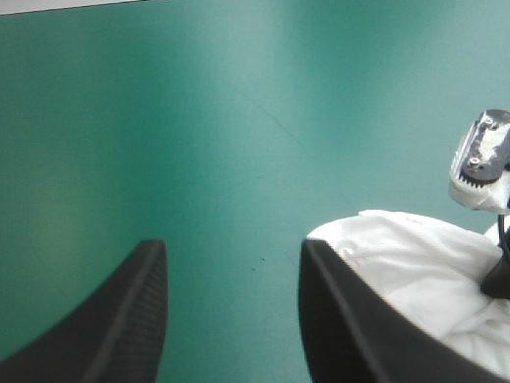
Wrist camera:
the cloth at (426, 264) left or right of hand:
right
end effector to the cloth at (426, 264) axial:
274 mm
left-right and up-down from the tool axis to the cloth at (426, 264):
177 mm to the right, 186 mm down
